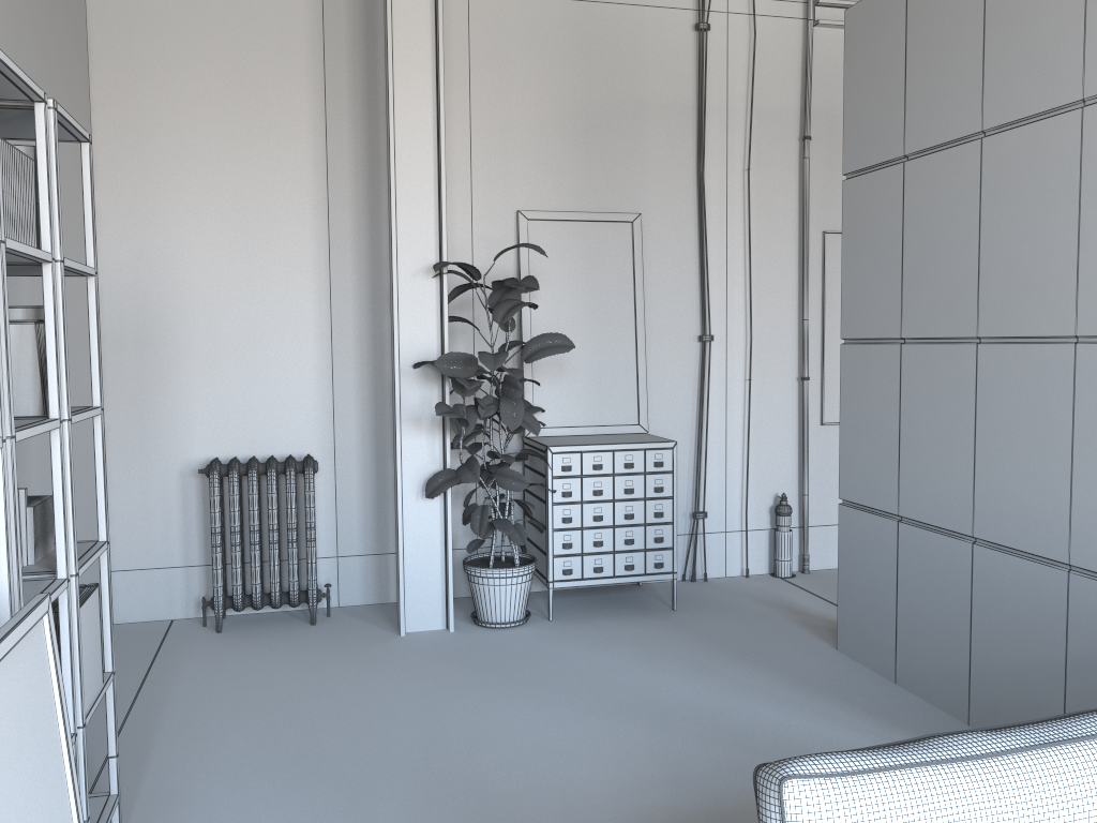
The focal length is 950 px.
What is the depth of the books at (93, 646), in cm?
278.2
